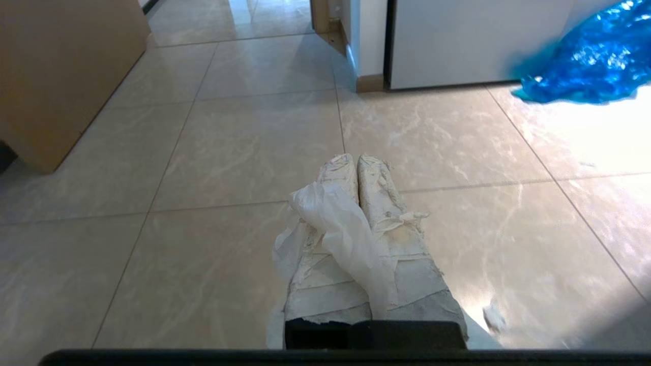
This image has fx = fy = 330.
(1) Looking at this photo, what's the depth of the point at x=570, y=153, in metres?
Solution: ~1.058 metres.
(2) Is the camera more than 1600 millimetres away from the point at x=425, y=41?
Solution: Nope.
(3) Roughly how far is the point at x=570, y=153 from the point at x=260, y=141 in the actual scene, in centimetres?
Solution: ~105.0 centimetres.
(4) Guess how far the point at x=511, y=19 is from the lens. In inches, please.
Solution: ~45.6 inches.
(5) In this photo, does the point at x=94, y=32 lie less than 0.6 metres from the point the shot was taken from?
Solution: Nope.
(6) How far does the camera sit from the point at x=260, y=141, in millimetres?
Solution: ~1195 millimetres.
